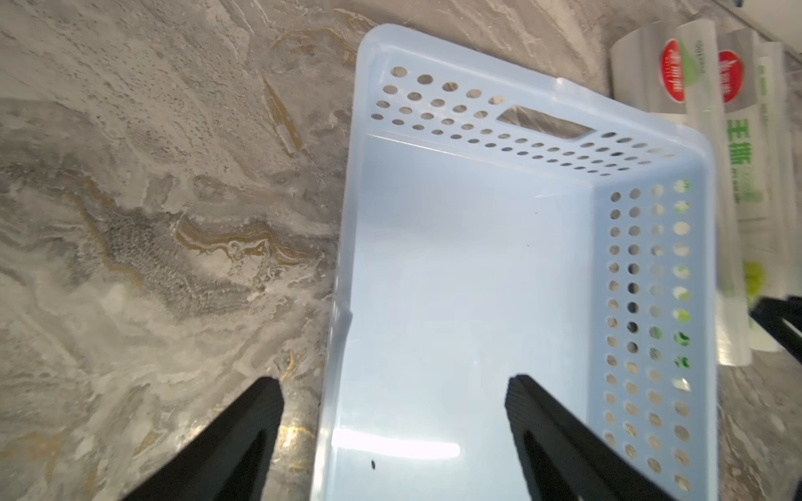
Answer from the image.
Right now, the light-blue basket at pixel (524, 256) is 18.1 centimetres from the gripper tips.
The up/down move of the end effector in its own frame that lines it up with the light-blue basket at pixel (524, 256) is 3.3 centimetres down.
